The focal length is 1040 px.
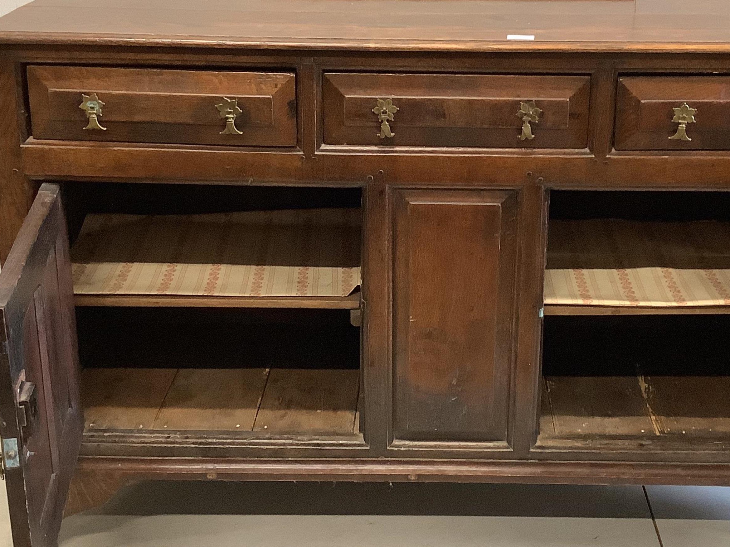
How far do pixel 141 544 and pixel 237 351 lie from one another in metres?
0.46

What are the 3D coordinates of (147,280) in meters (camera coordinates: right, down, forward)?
(-0.42, 0.01, 2.05)

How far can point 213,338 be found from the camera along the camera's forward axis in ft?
8.21

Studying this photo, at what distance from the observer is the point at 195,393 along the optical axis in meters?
2.27

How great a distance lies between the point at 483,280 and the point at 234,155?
1.66ft

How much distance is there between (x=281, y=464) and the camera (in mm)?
2114

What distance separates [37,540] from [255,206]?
3.04 ft

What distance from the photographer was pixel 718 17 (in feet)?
6.43

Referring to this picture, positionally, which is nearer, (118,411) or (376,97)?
(376,97)

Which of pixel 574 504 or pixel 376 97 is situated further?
pixel 574 504

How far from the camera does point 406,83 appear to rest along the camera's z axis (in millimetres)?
1800

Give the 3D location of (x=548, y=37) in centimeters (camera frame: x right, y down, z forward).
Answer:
(32, -41, 179)

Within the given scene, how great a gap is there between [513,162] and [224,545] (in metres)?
1.02

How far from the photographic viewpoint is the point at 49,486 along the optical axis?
6.03 ft

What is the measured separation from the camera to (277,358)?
2407mm

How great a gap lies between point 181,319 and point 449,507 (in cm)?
79

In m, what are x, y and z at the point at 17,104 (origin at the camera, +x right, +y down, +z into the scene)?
(-0.61, -0.30, 1.87)

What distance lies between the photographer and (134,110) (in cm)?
185

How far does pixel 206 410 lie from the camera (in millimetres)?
2204

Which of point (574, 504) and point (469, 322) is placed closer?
point (469, 322)

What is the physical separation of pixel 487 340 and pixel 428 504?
1.73 feet
